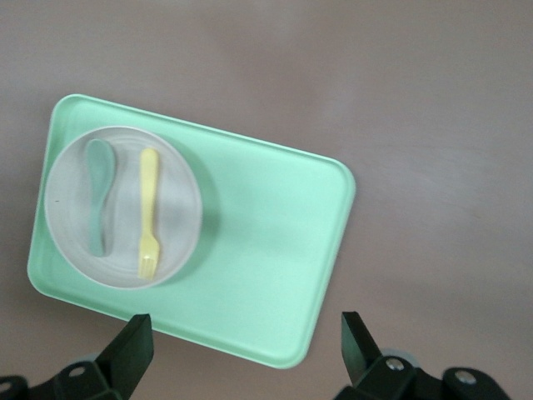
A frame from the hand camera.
As the image shows it, is the tray @ 245,297 left or right of the plate @ 67,192?
Answer: Right
The plate @ 67,192 narrower than 14 centimetres? Answer yes or no.
Answer: No
The fork @ 148,245 stays where it is. Does the plate @ 67,192 need to be moved left or right to reach it?
Answer: Right
In this wrist-camera shot, is the grey-green spoon @ 98,153 to the right or the left of the tray @ 245,297?
Answer: Left
To place the tray @ 245,297 at the grey-green spoon @ 98,153, would a person move it down or up in the picture?
Answer: Up
From the tray @ 245,297, which vertical direction in the image leads to the plate @ 67,192? Say up or down.
Answer: Up
On the screen, to get to the grey-green spoon @ 98,153, which vertical direction does the fork @ 148,245 need to take?
Answer: Up
